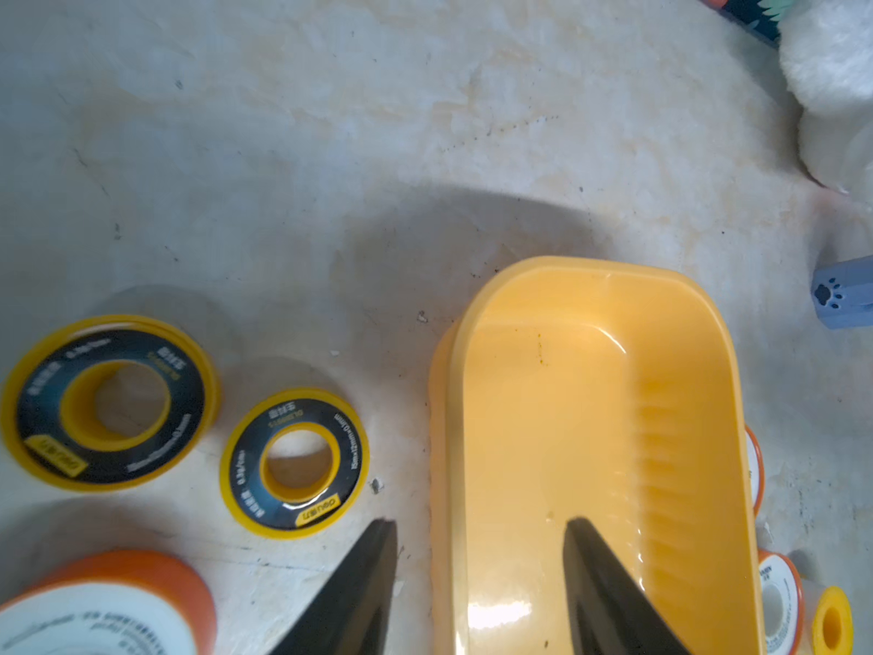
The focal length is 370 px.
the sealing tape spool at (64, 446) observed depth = 122 millimeters.
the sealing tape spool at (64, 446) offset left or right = Left: 142 millimeters.
